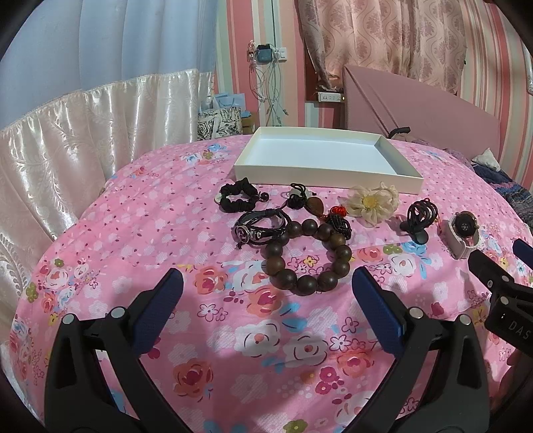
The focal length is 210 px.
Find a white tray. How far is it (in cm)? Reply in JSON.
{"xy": [280, 155], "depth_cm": 42.3}
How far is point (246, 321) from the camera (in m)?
0.154
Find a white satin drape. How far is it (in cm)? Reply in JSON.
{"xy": [158, 109], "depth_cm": 54.9}
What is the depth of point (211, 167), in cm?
38.9
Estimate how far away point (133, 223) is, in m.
0.258
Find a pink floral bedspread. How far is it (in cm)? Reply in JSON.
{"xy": [245, 355], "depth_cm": 13.0}
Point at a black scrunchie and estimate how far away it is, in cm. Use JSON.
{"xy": [243, 187], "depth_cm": 30.7}
